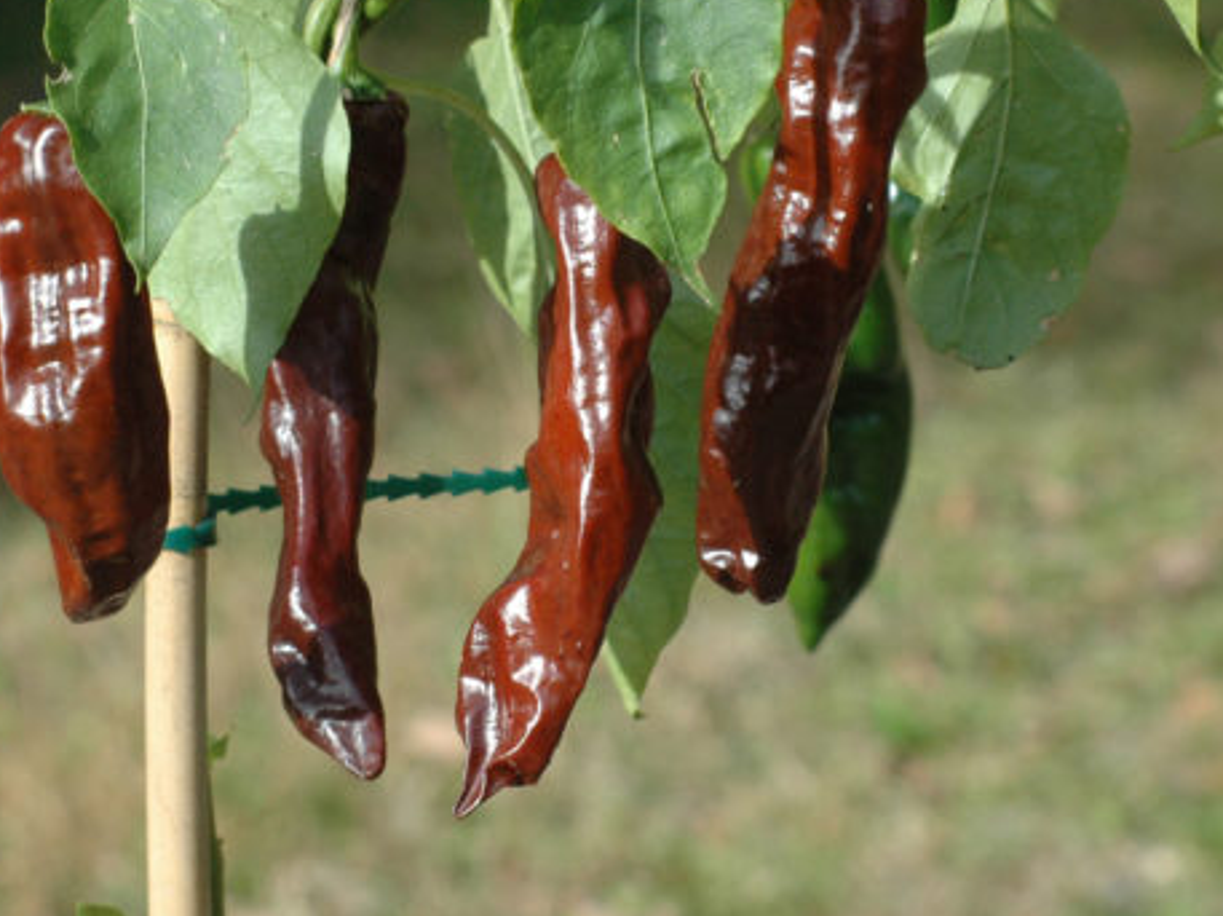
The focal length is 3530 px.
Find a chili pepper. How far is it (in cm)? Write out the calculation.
Location: (333, 462)
Endpoints: (317, 740), (354, 97)
Span in the image = sqrt((354 - 317)^2 + (740 - 97)^2) = 644 px
True span: about 11.6 cm
Depth = focal length * true span / span in the image = 3530 * 11.6 / 644 = 63.6 cm
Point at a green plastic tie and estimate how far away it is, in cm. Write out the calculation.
Location: (370, 494)
Endpoints: (167, 531), (525, 470)
Span in the image = sqrt((525 - 167)^2 + (531 - 470)^2) = 363 px
True span: about 7.4 cm
Depth = focal length * true span / span in the image = 3530 * 7.4 / 363 = 72.0 cm
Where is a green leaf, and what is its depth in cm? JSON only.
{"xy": [643, 49], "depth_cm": 55.6}
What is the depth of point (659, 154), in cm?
55.5
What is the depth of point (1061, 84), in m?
0.662
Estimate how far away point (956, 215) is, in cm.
66.3
